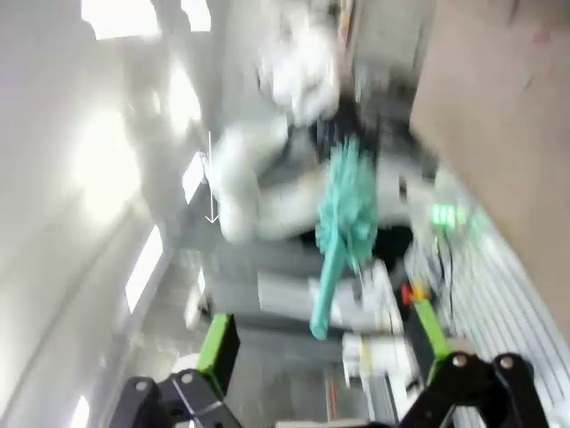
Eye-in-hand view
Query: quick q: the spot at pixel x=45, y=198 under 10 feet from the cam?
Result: Yes
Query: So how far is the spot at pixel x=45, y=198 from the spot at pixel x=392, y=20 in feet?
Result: Around 9.2 feet, point to point.
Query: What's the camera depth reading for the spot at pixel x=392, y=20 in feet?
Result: Depth: 6.8 feet.
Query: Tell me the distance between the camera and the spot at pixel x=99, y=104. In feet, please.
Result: Approximately 7.0 feet.
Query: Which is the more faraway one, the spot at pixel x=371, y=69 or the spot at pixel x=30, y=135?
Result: It would be the spot at pixel x=371, y=69.
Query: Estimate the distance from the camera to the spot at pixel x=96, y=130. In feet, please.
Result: The camera is 7.1 feet from the spot at pixel x=96, y=130.
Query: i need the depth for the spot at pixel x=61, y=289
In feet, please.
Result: Its depth is about 6.3 feet.
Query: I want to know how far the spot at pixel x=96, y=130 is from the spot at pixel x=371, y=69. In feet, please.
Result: 7.2 feet
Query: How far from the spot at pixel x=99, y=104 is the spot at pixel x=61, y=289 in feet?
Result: Looks like 4.6 feet.
